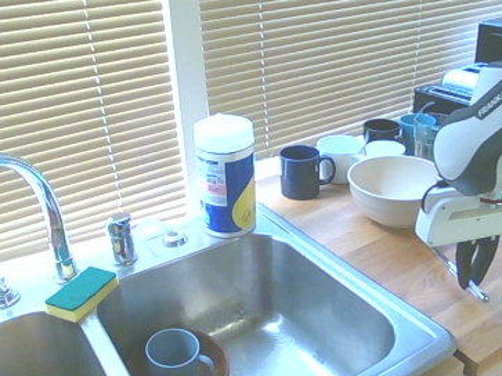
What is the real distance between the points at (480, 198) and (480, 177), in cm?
17.5
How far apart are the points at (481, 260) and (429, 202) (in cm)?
15.8
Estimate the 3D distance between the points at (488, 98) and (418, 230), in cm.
26.5
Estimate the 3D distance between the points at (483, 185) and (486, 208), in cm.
18.5
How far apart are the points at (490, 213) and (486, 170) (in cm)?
21.2
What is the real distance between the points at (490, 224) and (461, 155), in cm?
22.8
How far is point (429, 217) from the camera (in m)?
0.75
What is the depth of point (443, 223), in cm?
75.6
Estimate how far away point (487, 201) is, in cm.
75.0
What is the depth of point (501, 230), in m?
0.79
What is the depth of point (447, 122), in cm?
63.5
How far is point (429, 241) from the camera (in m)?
0.76
